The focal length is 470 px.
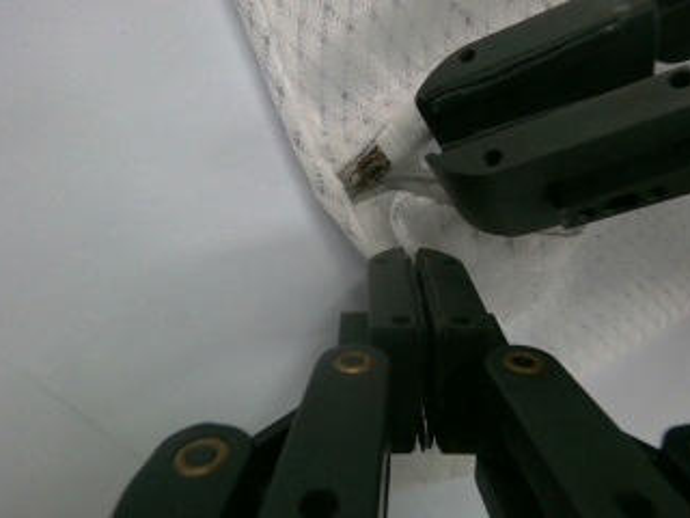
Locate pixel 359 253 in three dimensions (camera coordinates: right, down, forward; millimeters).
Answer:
(3, -1, 111)

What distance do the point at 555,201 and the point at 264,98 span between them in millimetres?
76

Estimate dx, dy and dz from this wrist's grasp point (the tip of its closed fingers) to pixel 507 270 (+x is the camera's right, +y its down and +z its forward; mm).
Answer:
(29, -4, 11)

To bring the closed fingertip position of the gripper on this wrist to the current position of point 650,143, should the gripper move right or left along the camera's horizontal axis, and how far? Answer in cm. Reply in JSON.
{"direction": "right", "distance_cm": 3.3}

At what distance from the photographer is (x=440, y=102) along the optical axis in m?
0.091

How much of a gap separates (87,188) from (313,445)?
80mm

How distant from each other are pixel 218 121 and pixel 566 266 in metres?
0.112

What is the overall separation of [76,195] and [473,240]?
92 millimetres

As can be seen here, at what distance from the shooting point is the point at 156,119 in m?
0.110

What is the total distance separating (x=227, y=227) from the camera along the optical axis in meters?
0.112

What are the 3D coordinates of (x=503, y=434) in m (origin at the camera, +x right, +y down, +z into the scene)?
(0.021, 0.024, 0.062)

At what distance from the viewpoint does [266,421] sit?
0.109 meters

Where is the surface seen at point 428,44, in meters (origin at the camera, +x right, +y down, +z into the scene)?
(0.024, -0.063, 0.136)

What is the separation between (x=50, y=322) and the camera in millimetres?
98

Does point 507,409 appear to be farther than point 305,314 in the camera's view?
No

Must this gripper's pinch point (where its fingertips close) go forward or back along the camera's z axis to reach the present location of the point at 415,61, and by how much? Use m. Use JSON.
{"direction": "forward", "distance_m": 0.022}

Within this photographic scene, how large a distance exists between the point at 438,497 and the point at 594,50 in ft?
0.345

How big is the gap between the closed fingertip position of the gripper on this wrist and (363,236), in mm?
17

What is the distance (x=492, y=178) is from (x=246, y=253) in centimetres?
6.0

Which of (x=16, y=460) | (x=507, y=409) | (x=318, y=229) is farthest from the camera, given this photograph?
(x=318, y=229)

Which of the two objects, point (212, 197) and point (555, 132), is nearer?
point (555, 132)

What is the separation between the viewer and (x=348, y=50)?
12.6 cm

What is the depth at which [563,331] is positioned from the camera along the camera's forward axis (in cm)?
13.8

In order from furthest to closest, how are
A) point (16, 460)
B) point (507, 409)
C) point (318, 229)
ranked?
point (318, 229) > point (16, 460) > point (507, 409)

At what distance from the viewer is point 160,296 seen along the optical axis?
0.105 m

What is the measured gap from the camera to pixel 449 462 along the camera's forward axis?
0.387 feet

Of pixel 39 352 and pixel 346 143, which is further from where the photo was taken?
pixel 346 143
